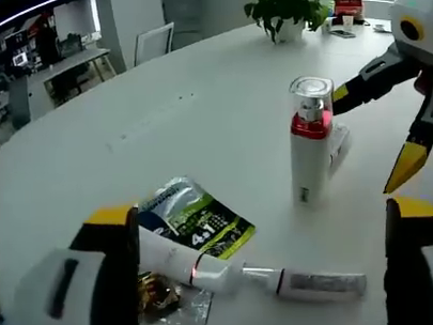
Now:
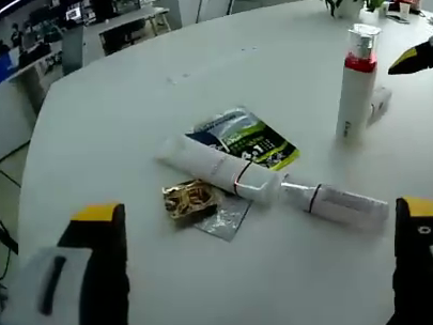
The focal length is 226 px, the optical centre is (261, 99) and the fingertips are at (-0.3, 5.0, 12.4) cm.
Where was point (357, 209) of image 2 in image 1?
[330, 289]
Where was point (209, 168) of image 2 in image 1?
[160, 260]
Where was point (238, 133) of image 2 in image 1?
[185, 211]
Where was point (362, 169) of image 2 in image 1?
[329, 235]
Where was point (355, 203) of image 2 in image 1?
[326, 284]
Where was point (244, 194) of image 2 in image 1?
[203, 287]
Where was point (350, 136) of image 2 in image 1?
[310, 201]
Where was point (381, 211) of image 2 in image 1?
[356, 285]
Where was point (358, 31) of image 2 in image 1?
[305, 91]
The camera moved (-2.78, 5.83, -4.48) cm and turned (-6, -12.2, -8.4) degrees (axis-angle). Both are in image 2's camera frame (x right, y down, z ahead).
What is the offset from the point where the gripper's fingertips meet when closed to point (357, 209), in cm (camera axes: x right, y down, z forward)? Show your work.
In image 1: (330, 289)
Lens distortion: too large to triangulate
Estimated depth ~ 19.3 cm
Right of the camera ~ 9.6 cm
Down from the camera ~ 11.0 cm
From the fingertips = (right, down, depth) - fingertips = (9.6, 11.0, 19.3) - (-0.3, 5.0, 12.4) = (9.9, 6.0, 6.9) cm
Would the fingertips close on that exact spot? no
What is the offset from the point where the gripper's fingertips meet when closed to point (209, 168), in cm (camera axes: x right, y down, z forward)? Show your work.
In image 1: (160, 260)
Lens distortion: too large to triangulate
Estimated depth ~ 26.3 cm
Right of the camera ~ -6.5 cm
Down from the camera ~ 8.4 cm
From the fingertips = (right, down, depth) - fingertips = (-6.5, 8.4, 26.3) - (-0.3, 5.0, 12.4) = (-6.2, 3.4, 13.9) cm
Would the fingertips close on that exact spot? no
